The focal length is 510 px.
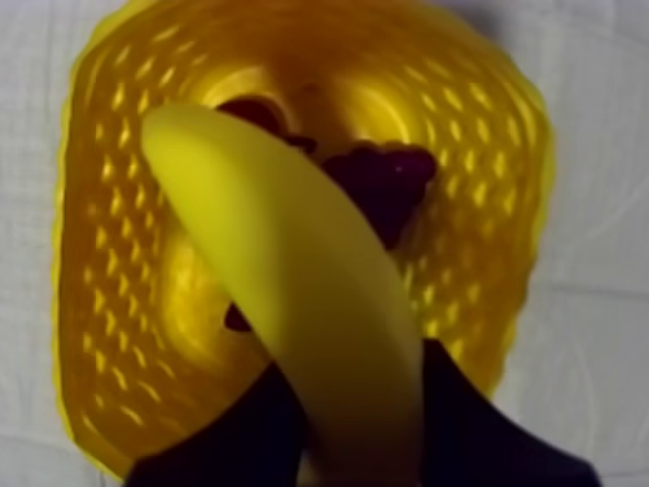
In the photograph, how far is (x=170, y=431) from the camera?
21.9 centimetres

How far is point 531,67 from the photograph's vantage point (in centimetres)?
25.5

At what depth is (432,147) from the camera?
25.1cm

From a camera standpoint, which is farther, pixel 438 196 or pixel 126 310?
pixel 438 196

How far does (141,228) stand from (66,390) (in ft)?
0.282

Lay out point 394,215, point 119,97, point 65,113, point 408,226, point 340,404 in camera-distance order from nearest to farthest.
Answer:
point 340,404 < point 65,113 < point 119,97 < point 394,215 < point 408,226

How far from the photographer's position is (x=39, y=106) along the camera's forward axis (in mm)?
244

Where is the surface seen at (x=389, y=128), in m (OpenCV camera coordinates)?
(0.033, -0.060, 0.257)

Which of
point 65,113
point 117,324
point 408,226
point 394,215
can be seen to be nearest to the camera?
point 65,113

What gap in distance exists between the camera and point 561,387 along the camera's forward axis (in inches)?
11.98

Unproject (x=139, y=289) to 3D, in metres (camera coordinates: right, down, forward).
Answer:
(-0.091, 0.022, 0.233)

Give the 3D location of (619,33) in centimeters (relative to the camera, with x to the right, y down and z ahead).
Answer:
(17.9, -13.2, 25.2)

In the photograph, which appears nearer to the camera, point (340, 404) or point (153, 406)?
point (340, 404)

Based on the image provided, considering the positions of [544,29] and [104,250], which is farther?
[544,29]

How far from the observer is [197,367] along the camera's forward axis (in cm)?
26.8

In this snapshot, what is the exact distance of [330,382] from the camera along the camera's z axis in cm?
9.6

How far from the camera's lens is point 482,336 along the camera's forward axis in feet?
0.676

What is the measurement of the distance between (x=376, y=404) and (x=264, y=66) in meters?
0.182

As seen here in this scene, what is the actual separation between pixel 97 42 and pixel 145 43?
0.026 meters

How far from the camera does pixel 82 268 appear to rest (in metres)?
0.177

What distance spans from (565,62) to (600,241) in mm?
114

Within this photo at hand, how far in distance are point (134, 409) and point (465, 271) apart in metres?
0.167

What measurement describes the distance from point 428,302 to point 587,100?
15.6 centimetres
